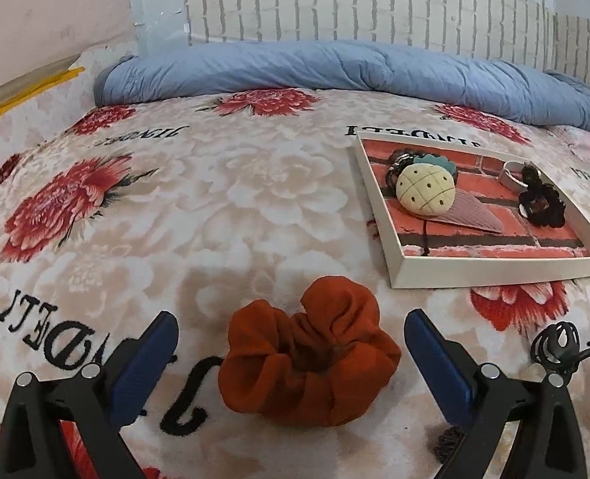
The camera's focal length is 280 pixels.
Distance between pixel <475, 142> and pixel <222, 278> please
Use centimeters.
About 52.2 centimeters
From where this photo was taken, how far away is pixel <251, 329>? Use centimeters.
About 14.0 centimeters
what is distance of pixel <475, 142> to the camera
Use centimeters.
About 43.6 centimeters
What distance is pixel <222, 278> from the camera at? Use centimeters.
About 20.4 centimeters
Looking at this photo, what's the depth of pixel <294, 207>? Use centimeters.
About 27.0 centimeters
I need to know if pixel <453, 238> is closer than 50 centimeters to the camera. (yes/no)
Yes
